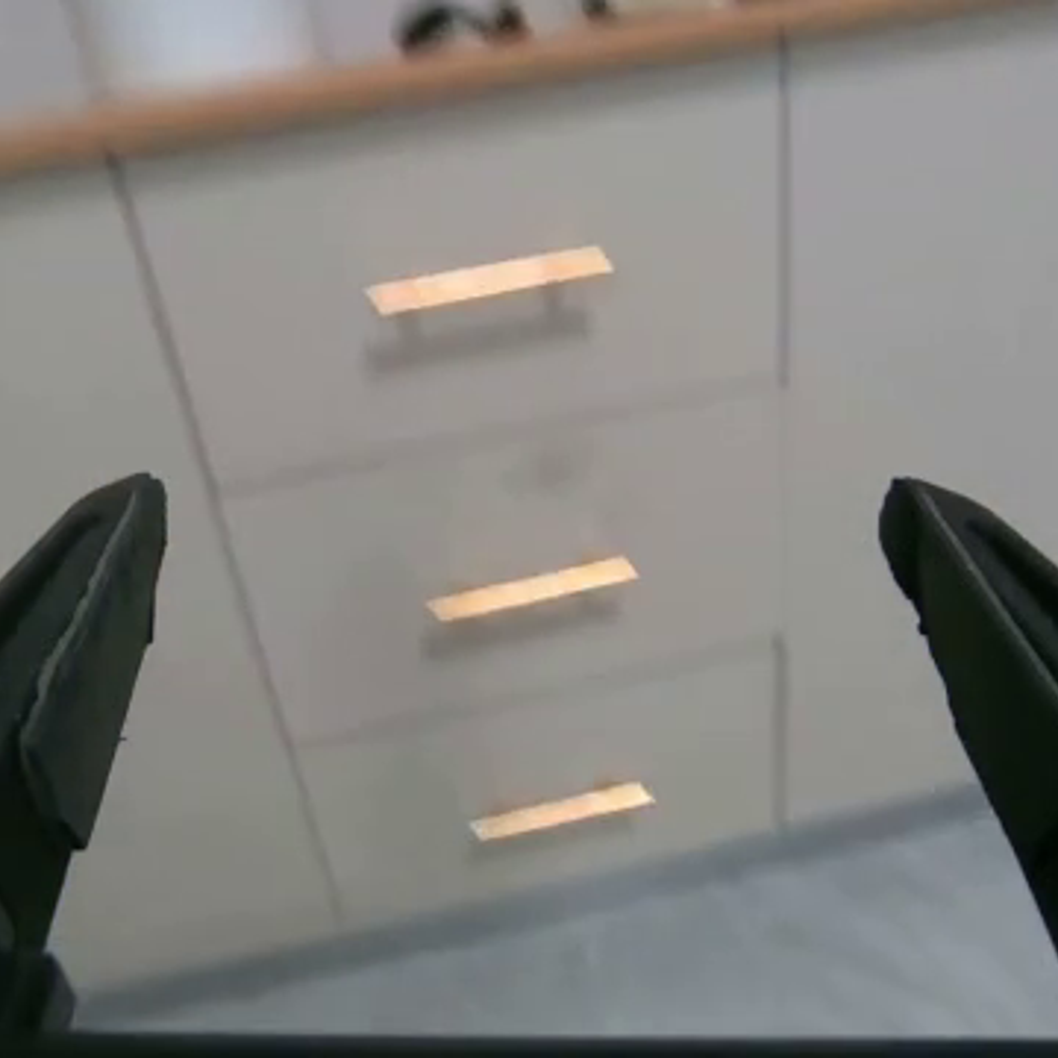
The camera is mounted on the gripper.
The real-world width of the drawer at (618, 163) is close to 198mm.
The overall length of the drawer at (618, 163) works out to 387mm.
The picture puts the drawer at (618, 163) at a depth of 578mm.
